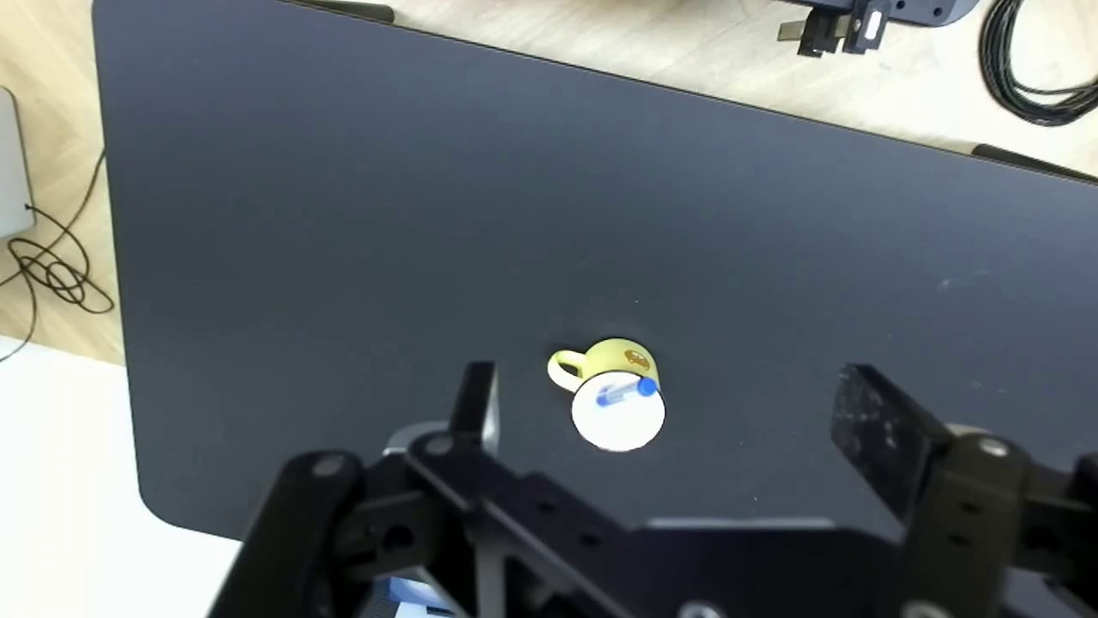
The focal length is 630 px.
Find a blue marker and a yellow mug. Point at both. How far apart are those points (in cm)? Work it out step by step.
Blue marker: pixel (612, 396), depth ≈ 62.1 cm
Yellow mug: pixel (615, 354), depth ≈ 64.6 cm
Difference across the image ≈ 3.9 cm
Depth difference = 64.6 − 62.1 = 2.5 cm
Total distance = √(difference across the image² + depth difference²) = √(3.9² + 2.5²) = 4.6 cm
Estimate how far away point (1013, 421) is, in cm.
69.4
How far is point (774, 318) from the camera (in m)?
0.667
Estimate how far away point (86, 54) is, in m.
1.390
